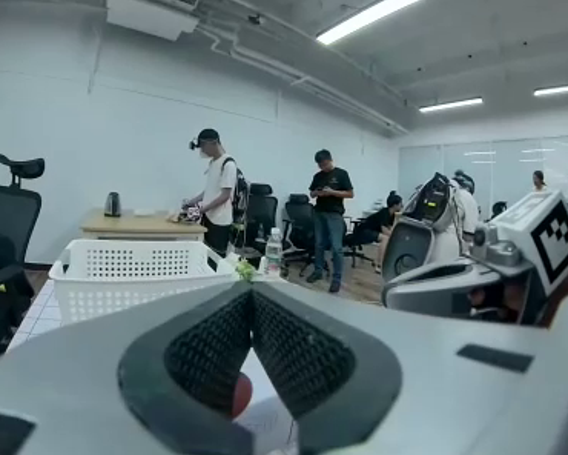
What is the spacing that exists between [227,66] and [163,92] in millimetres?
1027

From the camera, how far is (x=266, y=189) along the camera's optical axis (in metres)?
3.27

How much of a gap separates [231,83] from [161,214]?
6.527 feet

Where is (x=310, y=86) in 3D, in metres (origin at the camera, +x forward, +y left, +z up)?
(3.155, -0.479, 2.135)

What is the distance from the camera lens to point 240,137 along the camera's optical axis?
296.4 cm

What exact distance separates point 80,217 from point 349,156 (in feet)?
15.11

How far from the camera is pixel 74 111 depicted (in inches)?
64.29

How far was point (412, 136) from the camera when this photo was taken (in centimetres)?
514.9

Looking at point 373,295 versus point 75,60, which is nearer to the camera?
point 75,60

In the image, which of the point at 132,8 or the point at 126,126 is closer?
the point at 132,8

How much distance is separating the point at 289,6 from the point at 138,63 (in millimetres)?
2147

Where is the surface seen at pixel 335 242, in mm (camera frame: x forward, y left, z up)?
(3044, -656, -196)

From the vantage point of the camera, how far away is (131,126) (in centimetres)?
206.8

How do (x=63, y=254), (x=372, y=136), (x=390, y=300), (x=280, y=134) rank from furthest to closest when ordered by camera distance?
(x=372, y=136)
(x=280, y=134)
(x=63, y=254)
(x=390, y=300)

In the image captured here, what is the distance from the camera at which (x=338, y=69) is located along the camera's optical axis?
3.57m

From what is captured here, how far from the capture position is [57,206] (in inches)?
70.33

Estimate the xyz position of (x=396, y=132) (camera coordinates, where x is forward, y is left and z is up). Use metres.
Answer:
(5.442, -2.986, 2.278)

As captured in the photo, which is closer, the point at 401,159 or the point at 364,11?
the point at 364,11

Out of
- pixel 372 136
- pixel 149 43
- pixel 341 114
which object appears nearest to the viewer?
pixel 149 43

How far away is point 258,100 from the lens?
3.02 metres

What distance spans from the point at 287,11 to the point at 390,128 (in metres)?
3.73

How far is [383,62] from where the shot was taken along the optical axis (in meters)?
3.51

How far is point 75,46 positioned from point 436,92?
6.56m
